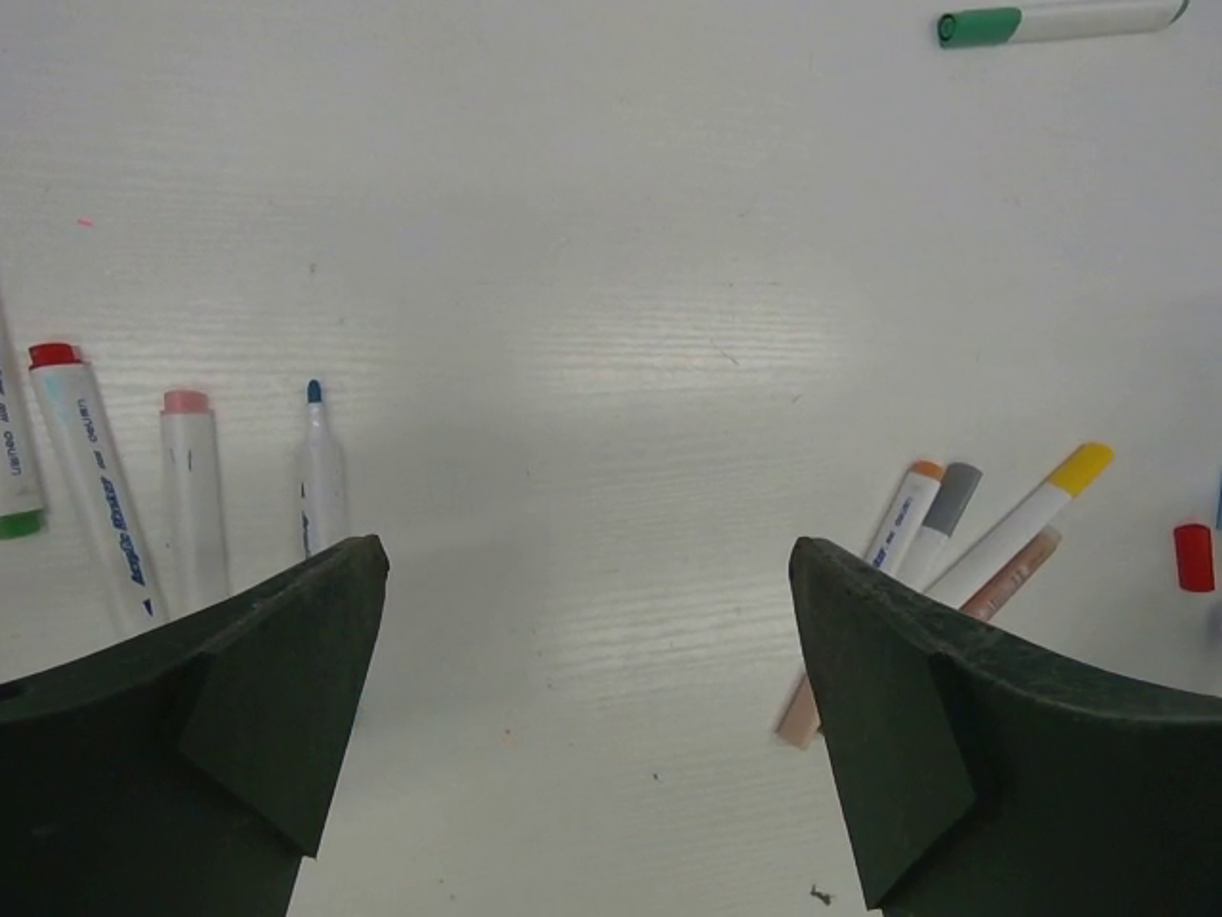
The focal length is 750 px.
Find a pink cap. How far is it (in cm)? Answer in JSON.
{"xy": [180, 402], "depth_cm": 22.0}
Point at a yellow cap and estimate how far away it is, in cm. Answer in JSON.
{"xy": [1083, 467], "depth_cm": 31.5}
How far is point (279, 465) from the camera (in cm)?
23.0
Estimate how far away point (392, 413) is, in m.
0.239
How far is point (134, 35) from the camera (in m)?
0.212
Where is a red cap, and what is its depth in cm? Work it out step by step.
Pixel: (1194, 539)
Endpoints: (1194, 524), (1194, 591)
Apparent size = 591 − 524 = 67 px
Actual size ≈ 3.1 cm
Distance from the camera = focal length × actual size ÷ apparent size = 750 × 3.1 ÷ 67 = 34.7 cm
